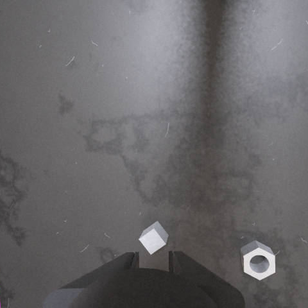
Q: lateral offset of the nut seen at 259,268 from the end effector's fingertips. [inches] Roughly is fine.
right 4
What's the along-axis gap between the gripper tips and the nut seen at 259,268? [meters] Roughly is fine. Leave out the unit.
0.12
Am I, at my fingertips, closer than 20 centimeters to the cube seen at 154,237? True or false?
true
